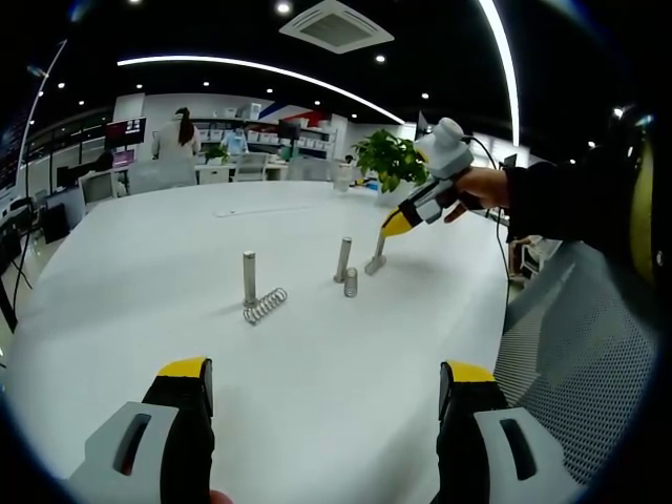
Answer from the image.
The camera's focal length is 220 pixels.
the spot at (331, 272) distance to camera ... 30.8 cm.
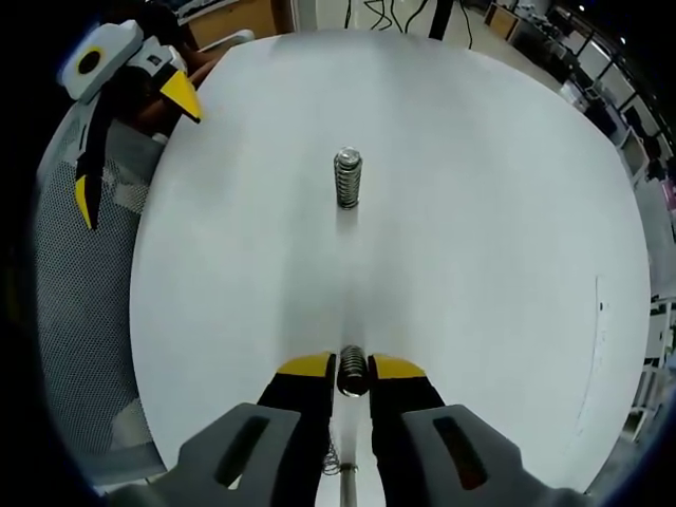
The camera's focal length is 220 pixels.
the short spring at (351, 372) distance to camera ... 10.3 cm.
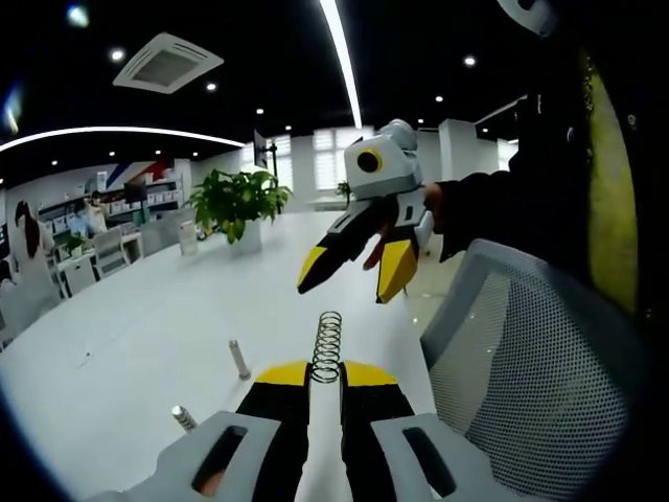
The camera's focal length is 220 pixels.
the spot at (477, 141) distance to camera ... 352.3 cm.
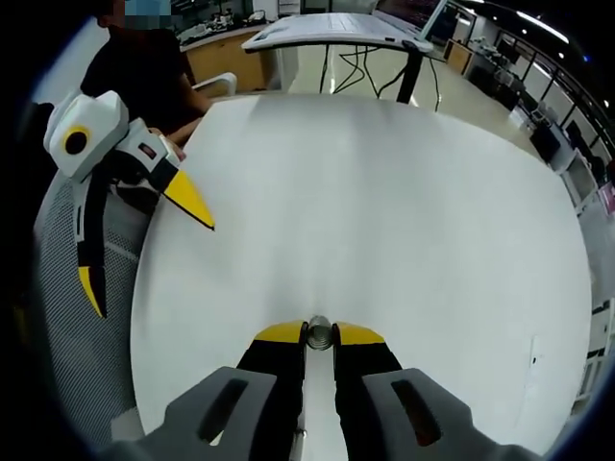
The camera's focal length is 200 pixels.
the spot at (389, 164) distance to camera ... 24.4 cm.
